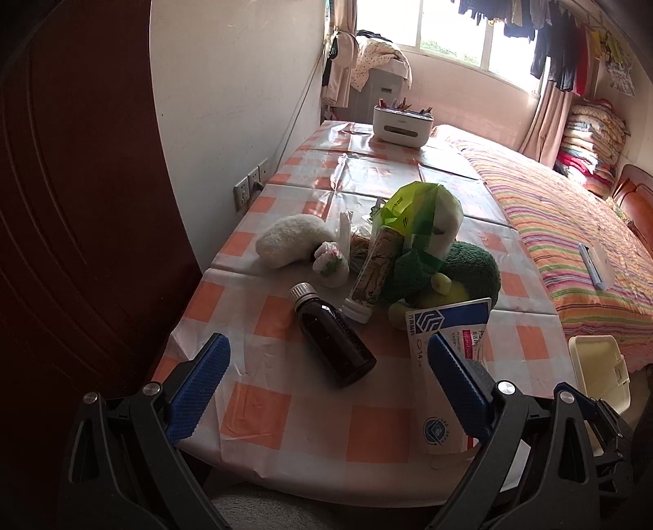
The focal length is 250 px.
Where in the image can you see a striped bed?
(571, 212)

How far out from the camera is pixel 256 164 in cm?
81.7

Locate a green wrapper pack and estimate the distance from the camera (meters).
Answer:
(424, 215), 0.202 meters

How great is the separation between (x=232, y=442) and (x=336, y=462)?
0.09 meters

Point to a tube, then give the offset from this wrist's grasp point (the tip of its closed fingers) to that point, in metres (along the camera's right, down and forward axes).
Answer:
(374, 270), offset (0.047, -0.032, 0.124)

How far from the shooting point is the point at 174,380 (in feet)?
0.23

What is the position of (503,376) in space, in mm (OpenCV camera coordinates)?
(208, 128, 224)

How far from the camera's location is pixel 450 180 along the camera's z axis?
1.956ft

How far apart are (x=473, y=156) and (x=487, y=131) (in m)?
1.99

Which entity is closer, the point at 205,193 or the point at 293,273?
the point at 293,273

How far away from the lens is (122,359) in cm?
19.6

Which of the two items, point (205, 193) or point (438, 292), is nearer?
point (438, 292)

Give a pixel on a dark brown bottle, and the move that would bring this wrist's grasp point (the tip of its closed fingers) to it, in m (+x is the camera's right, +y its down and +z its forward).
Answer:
[333,336], offset (0.005, 0.026, 0.090)

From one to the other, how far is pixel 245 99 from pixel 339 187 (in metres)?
0.45

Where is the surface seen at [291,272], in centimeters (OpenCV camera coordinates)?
(-4.7, 0.5, 32.3)

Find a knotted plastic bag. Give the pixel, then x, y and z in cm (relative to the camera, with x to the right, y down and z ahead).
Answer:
[333,261], at (0.6, -0.8, 26.8)

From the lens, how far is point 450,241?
0.22m

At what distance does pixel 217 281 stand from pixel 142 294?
0.10m

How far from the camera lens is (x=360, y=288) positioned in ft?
0.84

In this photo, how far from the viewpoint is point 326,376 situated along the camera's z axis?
8.98 inches

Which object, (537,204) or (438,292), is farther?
(537,204)

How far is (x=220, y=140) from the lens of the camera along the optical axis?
1.844 feet

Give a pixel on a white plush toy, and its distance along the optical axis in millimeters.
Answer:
[287, 241], 300 millimeters
